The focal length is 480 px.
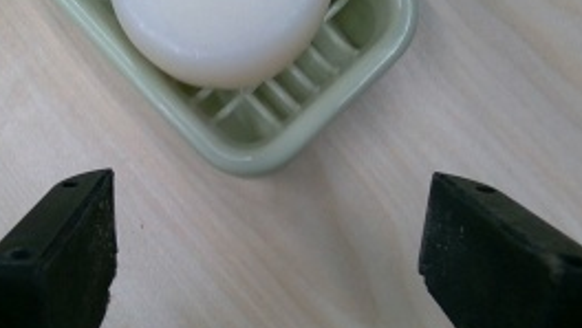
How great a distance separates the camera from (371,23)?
0.532 feet

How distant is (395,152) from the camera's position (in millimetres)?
185

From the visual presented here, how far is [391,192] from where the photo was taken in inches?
7.28

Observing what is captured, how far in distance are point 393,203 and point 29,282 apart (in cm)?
14.4

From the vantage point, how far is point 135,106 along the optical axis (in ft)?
0.586

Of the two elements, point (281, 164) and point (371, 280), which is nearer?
point (281, 164)

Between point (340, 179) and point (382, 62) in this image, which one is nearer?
point (382, 62)

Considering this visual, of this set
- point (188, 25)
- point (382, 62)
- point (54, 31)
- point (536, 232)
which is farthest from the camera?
point (54, 31)

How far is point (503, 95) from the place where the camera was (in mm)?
187

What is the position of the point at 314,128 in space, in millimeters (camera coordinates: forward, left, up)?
(150, -7, 11)

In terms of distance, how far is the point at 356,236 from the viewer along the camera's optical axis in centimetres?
18.4

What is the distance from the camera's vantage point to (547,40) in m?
0.188

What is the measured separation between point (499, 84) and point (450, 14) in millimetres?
31

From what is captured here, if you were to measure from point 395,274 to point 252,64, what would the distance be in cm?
10.0

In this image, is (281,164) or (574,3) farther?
(574,3)

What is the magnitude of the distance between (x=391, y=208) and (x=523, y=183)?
48 millimetres

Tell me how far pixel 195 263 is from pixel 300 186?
1.97 inches

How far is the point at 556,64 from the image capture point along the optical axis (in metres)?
0.188

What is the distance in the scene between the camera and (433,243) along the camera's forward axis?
102 mm

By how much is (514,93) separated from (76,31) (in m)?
0.166

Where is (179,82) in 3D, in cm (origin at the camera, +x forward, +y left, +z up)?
(15.3, 3.6, 2.7)

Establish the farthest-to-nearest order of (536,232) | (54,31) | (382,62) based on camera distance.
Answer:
(54,31) > (382,62) > (536,232)

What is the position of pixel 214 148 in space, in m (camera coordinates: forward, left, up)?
(0.148, 0.024, 0.005)
